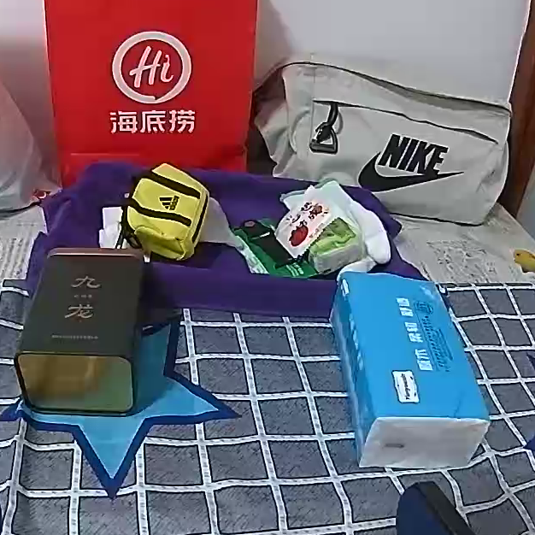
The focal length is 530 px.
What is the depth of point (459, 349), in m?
0.354
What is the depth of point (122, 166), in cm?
58.1
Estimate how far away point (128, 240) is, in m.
0.454
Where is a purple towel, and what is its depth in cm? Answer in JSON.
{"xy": [214, 278], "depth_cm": 43.6}
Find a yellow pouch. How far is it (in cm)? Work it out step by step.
Pixel: (167, 204)
Opposite edges: (126, 197), (202, 223)
Size in the image = sqrt((202 - 126)^2 + (223 - 197)^2) = 80 px
Physical size ≈ 7.3 cm
Distance = focal length * physical size / size in the image = 530 * 7.3 / 80 = 48.4 cm
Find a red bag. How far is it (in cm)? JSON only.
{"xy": [148, 46], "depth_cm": 49.5}
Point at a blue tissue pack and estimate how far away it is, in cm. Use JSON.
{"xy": [419, 409], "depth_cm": 31.2}
